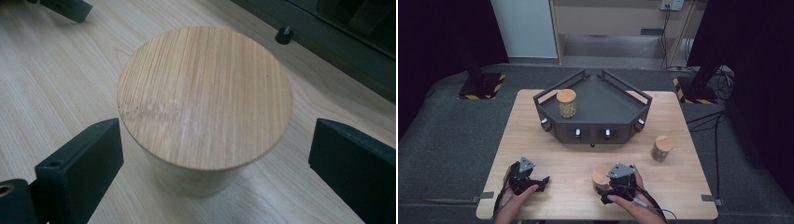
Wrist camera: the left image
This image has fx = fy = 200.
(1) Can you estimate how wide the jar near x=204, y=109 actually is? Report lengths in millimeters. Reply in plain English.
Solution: In reality, the jar near x=204, y=109 is 65 mm wide.
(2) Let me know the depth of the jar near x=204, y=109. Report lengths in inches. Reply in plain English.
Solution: From where the picture was taken, the jar near x=204, y=109 is about 2.9 in away.
